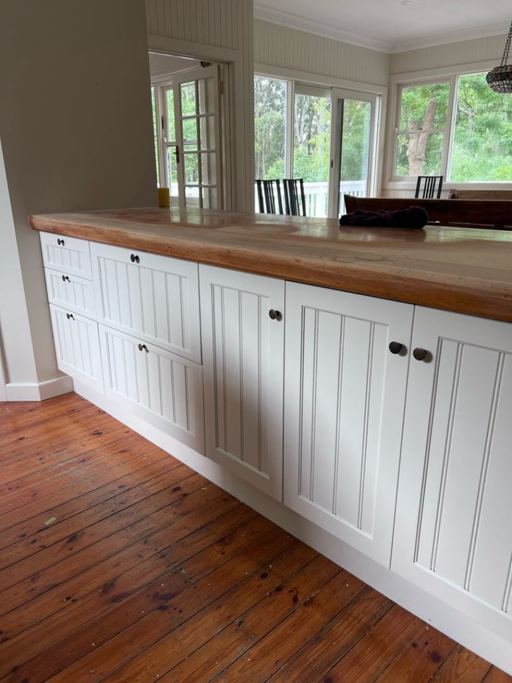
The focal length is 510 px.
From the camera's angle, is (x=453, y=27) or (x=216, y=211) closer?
(x=216, y=211)

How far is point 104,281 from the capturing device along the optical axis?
198 centimetres

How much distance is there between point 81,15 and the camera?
2.25 metres

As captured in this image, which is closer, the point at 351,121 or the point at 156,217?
the point at 156,217

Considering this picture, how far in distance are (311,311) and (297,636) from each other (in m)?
0.79

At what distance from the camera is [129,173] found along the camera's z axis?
2602 millimetres

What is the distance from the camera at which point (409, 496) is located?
3.57ft

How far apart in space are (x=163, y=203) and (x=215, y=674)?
231cm

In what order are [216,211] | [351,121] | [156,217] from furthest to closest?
1. [351,121]
2. [216,211]
3. [156,217]

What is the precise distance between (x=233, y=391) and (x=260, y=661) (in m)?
0.68

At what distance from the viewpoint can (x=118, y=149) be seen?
2516mm

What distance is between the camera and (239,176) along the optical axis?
14.4 ft

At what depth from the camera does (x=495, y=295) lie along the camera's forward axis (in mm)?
833

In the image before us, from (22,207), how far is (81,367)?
30.4 inches

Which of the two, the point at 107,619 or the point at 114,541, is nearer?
the point at 107,619

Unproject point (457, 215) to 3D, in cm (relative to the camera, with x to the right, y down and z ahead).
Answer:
(80, -50, 200)

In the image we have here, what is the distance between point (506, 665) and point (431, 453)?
55 cm

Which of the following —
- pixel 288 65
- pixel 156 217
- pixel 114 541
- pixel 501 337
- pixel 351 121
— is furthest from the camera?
pixel 351 121

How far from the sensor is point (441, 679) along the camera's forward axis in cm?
111

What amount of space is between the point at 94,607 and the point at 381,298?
1.08 m

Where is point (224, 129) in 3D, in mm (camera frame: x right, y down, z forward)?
(-266, -1782, 4242)

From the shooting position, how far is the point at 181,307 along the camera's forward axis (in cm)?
162

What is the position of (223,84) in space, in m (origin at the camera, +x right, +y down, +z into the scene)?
(-0.27, -2.10, 4.14)
